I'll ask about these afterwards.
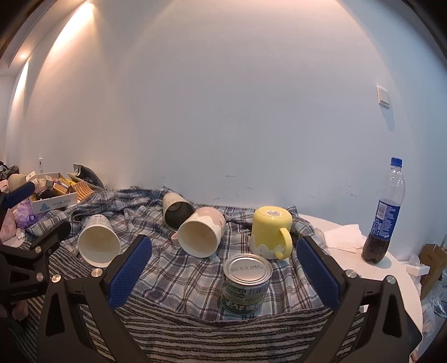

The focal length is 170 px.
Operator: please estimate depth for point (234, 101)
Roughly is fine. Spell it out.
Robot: Fifty-five centimetres
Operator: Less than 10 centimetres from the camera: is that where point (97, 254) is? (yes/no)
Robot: No
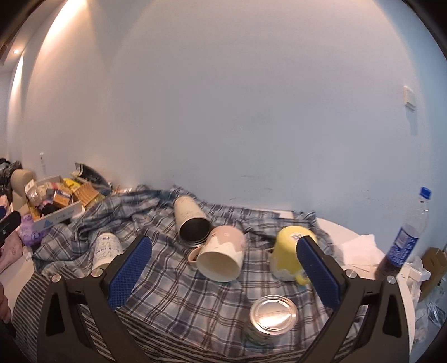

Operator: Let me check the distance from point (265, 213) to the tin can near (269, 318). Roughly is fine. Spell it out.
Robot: Forty centimetres
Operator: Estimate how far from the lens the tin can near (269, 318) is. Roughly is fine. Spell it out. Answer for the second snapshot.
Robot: Seventeen centimetres
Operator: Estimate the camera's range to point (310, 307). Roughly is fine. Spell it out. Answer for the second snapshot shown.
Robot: Twenty-two centimetres
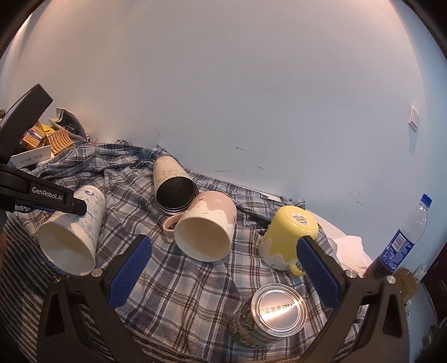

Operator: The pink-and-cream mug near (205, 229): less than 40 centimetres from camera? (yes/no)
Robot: Yes
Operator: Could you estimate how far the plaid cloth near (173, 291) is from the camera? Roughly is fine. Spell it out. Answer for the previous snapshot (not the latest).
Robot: Twenty-seven centimetres
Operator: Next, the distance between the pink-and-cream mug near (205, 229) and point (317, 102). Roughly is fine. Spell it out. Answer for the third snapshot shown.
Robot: Forty-seven centimetres
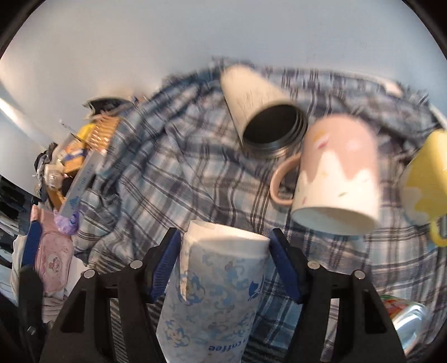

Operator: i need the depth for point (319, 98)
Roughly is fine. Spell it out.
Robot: Twenty-two centimetres
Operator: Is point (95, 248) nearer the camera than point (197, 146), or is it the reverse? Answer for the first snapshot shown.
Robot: Point (95, 248)
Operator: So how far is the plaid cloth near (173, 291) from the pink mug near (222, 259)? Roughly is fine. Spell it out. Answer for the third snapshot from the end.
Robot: Twelve centimetres
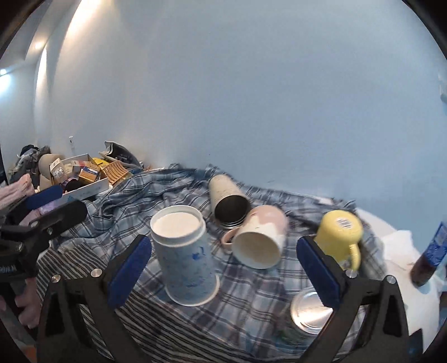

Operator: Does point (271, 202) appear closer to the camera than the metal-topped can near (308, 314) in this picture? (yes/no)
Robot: No
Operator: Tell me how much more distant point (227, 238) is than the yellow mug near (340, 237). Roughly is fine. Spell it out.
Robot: Eleven centimetres
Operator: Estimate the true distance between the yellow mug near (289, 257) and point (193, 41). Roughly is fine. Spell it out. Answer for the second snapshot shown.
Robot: Sixty-six centimetres
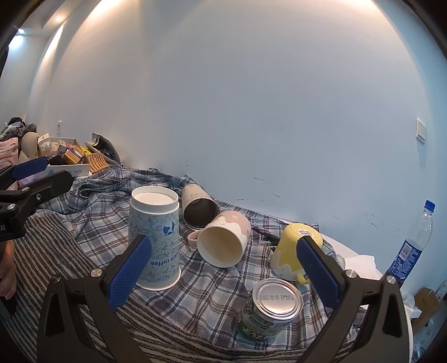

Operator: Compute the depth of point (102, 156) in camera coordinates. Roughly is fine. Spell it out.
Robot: Fifty-four centimetres
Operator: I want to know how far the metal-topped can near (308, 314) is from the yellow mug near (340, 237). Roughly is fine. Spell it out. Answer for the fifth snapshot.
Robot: Fourteen centimetres
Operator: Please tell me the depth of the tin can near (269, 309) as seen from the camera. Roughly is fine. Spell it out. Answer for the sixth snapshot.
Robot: Fourteen centimetres
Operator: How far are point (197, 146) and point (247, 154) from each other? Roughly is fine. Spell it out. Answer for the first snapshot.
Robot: Eighteen centimetres
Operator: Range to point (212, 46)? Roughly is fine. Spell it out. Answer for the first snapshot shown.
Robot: Fifty centimetres
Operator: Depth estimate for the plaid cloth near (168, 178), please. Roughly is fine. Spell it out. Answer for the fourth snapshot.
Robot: Twenty-eight centimetres
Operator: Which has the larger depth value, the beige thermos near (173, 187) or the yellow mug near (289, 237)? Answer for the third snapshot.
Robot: The beige thermos
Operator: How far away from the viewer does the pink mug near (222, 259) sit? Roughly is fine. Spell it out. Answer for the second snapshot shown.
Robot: Twenty-eight centimetres
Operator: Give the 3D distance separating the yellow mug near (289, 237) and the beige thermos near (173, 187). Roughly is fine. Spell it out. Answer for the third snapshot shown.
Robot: Twenty-five centimetres
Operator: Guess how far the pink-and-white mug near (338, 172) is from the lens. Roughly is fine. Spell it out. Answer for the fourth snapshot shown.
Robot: Ten centimetres
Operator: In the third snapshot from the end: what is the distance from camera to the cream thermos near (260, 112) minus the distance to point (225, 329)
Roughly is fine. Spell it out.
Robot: Seven centimetres
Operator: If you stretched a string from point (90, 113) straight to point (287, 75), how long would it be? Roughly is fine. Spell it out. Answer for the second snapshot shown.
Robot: Eighty-one centimetres
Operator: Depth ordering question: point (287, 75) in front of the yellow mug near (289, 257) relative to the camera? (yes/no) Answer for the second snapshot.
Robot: No
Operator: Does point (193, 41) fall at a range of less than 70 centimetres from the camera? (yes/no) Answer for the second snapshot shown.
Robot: Yes
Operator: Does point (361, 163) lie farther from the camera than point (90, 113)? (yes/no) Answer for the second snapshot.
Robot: No
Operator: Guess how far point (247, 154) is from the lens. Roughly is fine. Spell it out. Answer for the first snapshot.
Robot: Fifty-nine centimetres
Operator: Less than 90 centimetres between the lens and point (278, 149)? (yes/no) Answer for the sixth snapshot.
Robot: Yes
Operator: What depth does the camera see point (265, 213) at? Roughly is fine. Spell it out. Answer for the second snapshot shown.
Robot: Fifty-five centimetres
